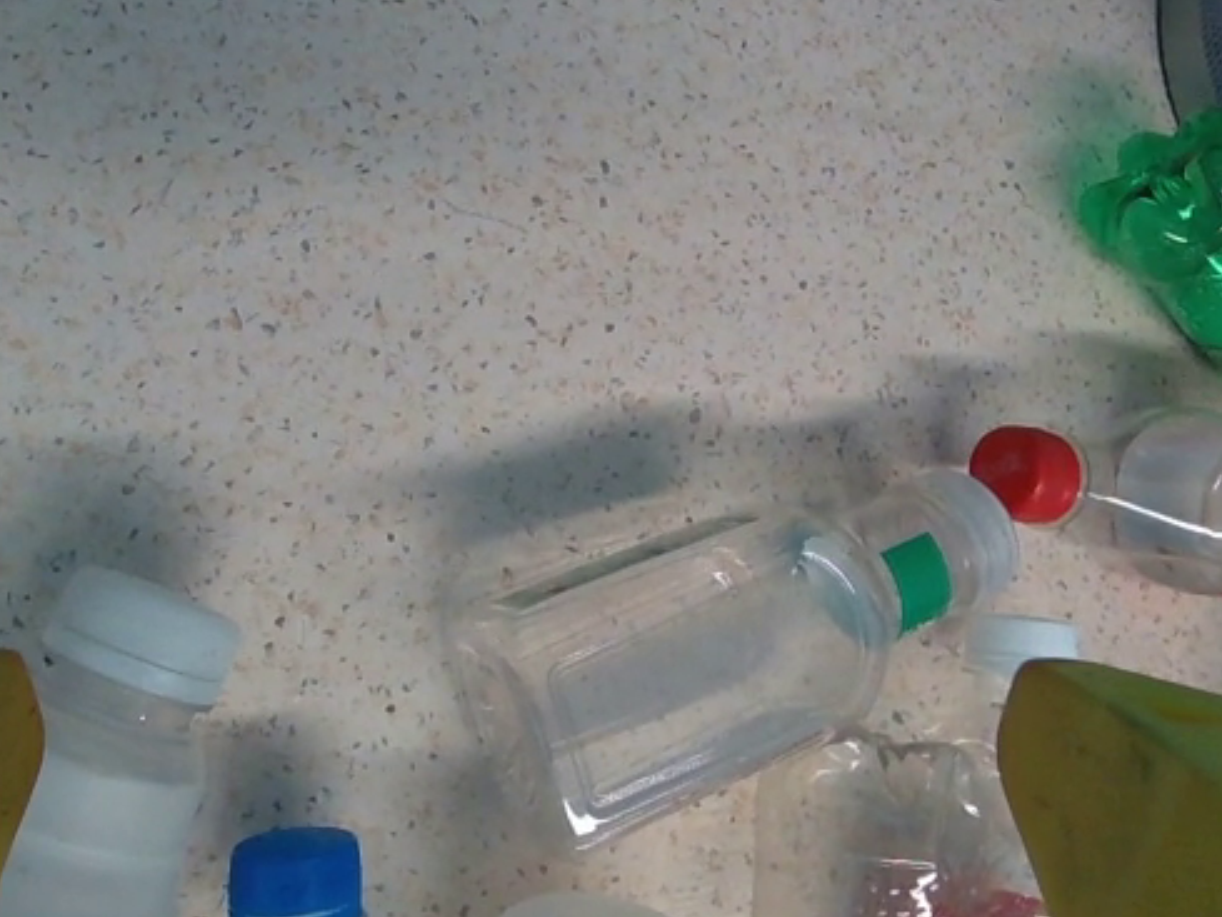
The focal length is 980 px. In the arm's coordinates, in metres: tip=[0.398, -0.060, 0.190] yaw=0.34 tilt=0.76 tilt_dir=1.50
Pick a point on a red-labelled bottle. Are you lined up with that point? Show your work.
Red-labelled bottle: at (1188, 495)
Spot straight below the gripper: (286, 613)
Offset right in the image ≈ 0.270 m
Offset up in the image ≈ 0.033 m
Image right, in the arm's axes = (cos(yaw), sin(yaw)) = (cos(0.34), sin(0.34)) = (0.943, 0.333)
Image up, in the arm's axes = (-sin(yaw), cos(yaw)) = (-0.333, 0.943)
Move = offset right × image right + offset up × image up = 0.270 × (0.943, 0.333) + 0.033 × (-0.333, 0.943) = (0.244, 0.121) m
New position = tip + move = (0.398, -0.060) + (0.244, 0.121) = (0.642, 0.061) m
Length of the move = √(0.244² + 0.121²) = 0.272 m
Lined up (within 0.02 m)? 0.272 ≥ 0.02, so no
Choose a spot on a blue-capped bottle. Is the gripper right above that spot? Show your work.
Blue-capped bottle: at (293, 875)
Spot straight below the gripper: (286, 613)
Offset right in the image ≈ 0.001 m
Offset up in the image ≈ -0.055 m
Image right, in the arm's axes = (cos(yaw), sin(yaw)) = (cos(0.34), sin(0.34)) = (0.943, 0.333)
Image up, in the arm's axes = (-sin(yaw), cos(yaw)) = (-0.333, 0.943)
Move = offset right × image right + offset up × image up = 0.001 × (0.943, 0.333) + (-0.055) × (-0.333, 0.943) = (0.019, -0.052) m
New position = tip + move = (0.398, -0.060) + (0.019, -0.052) = (0.417, -0.112) m
Length of the move = √(0.019² + (-0.052)²) = 0.055 m
Lined up (within 0.02 m)? 0.055 ≥ 0.02, so no
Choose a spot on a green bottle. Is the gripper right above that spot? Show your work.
Green bottle: at (1198, 213)
Spot straight below the gripper: (286, 613)
Offset right in the image ≈ 0.295 m
Offset up in the image ≈ 0.129 m
Image right, in the arm's axes = (cos(yaw), sin(yaw)) = (cos(0.34), sin(0.34)) = (0.943, 0.333)
Image up, in the arm's axes = (-sin(yaw), cos(yaw)) = (-0.333, 0.943)
Move = offset right × image right + offset up × image up = 0.295 × (0.943, 0.333) + 0.129 × (-0.333, 0.943) = (0.235, 0.220) m
New position = tip + move = (0.398, -0.060) + (0.235, 0.220) = (0.633, 0.160) m
Length of the move = √(0.235² + 0.220²) = 0.322 m
Lined up (within 0.02 m)? 0.322 ≥ 0.02, so no
